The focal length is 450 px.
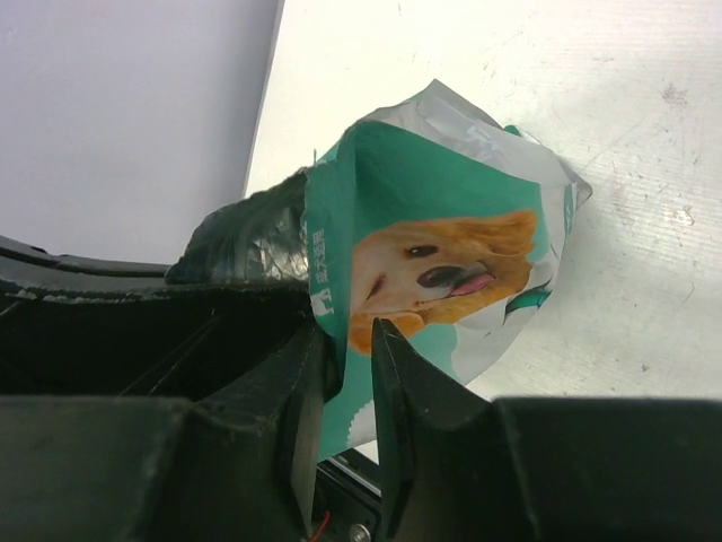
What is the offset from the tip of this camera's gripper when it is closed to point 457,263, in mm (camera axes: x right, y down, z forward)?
(47, -21, 49)

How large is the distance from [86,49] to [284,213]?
1.628ft

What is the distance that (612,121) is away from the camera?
1.243ft

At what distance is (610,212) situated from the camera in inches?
14.97

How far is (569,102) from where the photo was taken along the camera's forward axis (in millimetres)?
399

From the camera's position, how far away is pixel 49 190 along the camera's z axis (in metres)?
0.49

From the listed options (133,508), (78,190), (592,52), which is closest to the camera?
(133,508)

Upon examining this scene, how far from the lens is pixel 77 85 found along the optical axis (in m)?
0.48

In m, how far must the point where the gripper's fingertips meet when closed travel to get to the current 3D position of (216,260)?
0.05

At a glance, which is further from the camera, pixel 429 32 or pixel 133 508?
pixel 429 32

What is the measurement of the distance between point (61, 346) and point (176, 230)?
1.807ft

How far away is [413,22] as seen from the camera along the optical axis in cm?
48.8

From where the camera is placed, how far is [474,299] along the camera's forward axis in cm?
22.2

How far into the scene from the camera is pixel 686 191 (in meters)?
0.35

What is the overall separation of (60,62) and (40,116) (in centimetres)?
6.1

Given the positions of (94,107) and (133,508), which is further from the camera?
(94,107)

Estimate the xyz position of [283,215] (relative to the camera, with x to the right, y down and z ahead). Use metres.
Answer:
(-0.022, -0.016, 0.131)

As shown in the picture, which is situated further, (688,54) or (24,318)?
(688,54)

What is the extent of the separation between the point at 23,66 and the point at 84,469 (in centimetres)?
56.4

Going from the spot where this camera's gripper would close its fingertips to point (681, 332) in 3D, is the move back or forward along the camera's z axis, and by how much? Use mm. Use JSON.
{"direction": "forward", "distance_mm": 203}

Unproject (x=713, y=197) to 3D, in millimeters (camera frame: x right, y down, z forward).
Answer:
(275, -56, 340)

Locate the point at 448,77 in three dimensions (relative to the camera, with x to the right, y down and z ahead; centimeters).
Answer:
(9.4, -20.2, 46.5)

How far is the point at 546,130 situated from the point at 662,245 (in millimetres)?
142

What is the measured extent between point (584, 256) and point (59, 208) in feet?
1.83

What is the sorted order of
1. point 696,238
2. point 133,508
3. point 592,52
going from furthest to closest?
point 592,52, point 696,238, point 133,508

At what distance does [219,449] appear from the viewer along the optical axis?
0.04 meters

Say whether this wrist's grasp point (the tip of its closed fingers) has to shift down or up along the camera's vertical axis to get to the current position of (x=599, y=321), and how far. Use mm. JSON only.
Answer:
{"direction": "down", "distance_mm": 27}
